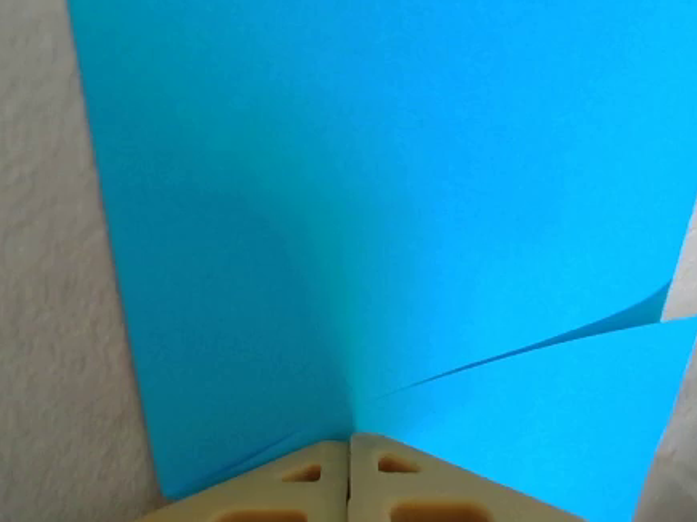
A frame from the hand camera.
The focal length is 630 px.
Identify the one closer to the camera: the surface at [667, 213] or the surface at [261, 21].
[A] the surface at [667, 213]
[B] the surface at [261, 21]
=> [B]
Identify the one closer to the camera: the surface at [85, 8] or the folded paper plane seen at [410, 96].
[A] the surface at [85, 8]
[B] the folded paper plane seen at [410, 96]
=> [A]
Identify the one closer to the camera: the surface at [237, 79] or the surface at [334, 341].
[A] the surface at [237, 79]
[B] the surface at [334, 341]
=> [A]
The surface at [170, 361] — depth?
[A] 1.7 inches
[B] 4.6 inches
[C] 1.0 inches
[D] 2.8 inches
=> [D]
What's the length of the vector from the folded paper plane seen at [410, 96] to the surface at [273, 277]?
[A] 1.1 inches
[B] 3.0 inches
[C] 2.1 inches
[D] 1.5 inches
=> [A]
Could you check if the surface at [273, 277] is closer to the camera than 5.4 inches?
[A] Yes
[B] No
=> [A]
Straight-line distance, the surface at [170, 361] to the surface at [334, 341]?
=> 0.9 inches.
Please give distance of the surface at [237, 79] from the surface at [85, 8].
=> 0.6 inches.
